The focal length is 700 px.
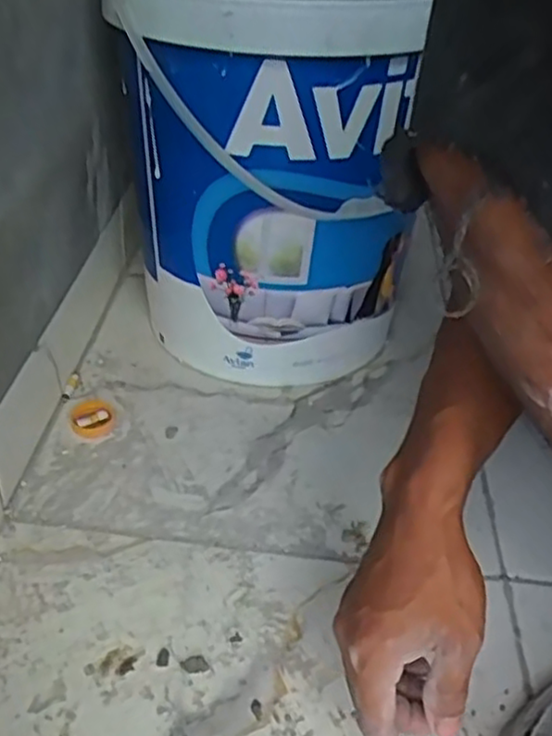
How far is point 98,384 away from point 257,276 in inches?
7.83

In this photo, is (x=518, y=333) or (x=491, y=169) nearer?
(x=491, y=169)

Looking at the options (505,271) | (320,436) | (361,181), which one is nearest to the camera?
(505,271)

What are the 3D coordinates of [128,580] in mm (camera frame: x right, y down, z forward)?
(-108, 156, 506)

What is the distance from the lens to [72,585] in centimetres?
50.0

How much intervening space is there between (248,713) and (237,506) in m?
0.173

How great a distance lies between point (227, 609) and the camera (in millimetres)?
494

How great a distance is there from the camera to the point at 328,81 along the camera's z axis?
0.513 metres

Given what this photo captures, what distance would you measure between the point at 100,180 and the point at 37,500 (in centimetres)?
33.3

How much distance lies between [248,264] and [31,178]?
19.1 cm

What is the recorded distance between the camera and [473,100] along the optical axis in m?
0.204

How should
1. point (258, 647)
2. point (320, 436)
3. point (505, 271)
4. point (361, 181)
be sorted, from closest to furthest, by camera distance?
point (505, 271)
point (258, 647)
point (361, 181)
point (320, 436)

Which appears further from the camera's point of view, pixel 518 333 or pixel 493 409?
pixel 493 409

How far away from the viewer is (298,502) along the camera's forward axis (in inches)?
22.94

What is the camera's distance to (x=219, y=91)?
525mm

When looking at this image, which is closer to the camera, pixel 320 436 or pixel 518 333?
pixel 518 333

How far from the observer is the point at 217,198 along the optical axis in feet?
1.918

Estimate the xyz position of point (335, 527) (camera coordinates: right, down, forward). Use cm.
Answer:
(4.7, 12.8, 56.5)

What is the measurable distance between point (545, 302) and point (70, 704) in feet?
1.205

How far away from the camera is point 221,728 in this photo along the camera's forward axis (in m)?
0.427

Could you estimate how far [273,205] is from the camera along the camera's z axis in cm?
57.7

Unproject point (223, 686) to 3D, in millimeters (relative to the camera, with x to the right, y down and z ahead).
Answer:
(-34, 205, 448)

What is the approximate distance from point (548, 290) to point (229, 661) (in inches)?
13.07
